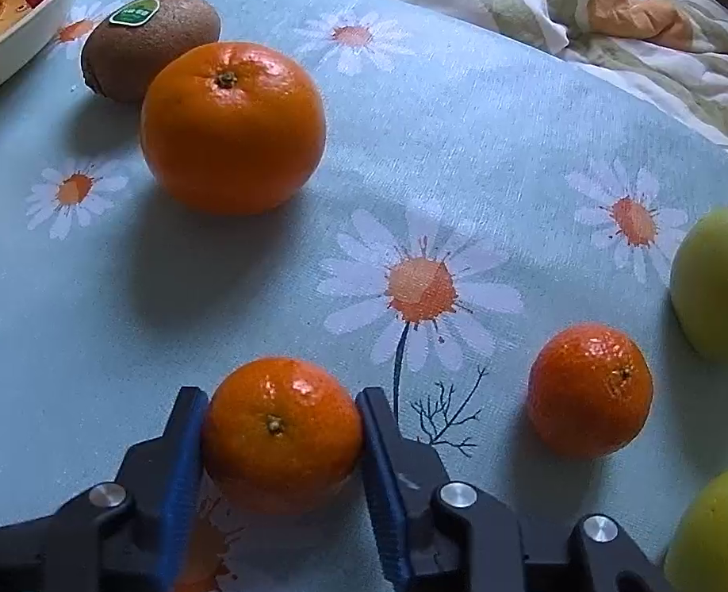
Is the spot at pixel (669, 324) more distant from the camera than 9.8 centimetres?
yes
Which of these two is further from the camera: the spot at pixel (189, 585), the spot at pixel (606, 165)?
the spot at pixel (606, 165)
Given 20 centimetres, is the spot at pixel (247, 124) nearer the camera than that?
yes
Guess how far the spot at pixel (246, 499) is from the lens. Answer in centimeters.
10.2 centimetres
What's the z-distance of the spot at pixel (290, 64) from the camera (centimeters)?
13.4 centimetres
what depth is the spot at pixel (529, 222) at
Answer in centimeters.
16.5 centimetres
